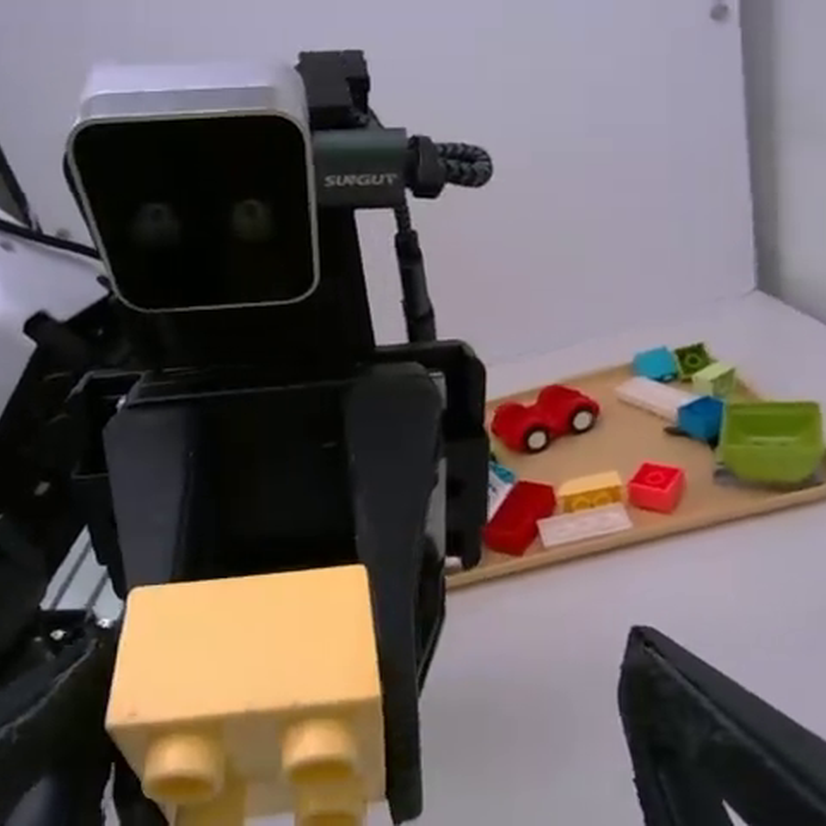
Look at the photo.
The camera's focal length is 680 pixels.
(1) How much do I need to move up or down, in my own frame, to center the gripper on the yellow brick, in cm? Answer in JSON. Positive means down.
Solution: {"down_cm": -1.1}
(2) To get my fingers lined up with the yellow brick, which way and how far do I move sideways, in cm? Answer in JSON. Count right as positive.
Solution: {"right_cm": -1.6}
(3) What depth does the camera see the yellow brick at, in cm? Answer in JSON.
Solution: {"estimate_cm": 8.4}
